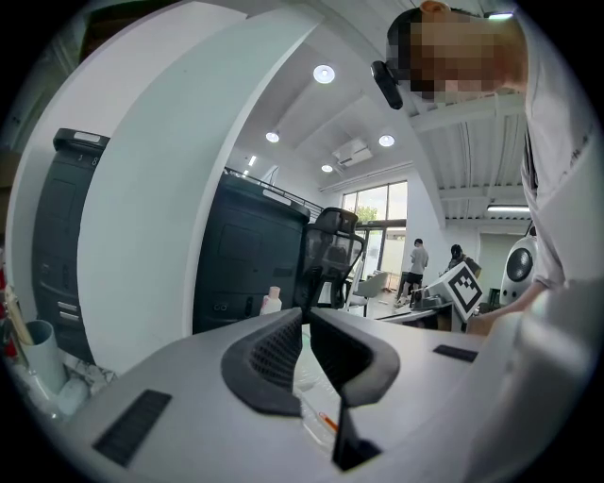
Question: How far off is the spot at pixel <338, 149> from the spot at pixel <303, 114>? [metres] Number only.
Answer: 1.88

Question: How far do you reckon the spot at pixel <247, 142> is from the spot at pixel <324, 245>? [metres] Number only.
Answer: 5.73

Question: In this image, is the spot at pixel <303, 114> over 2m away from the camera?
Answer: Yes.

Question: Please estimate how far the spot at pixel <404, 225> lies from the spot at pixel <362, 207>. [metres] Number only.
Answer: 1.98

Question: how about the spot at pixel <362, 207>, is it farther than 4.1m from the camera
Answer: Yes.

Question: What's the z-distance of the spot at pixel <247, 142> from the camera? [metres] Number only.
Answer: 4.65

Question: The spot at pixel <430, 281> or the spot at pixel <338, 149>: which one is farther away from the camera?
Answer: spot at pixel <338, 149>

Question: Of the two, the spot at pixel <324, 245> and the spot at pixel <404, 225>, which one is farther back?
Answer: spot at pixel <404, 225>

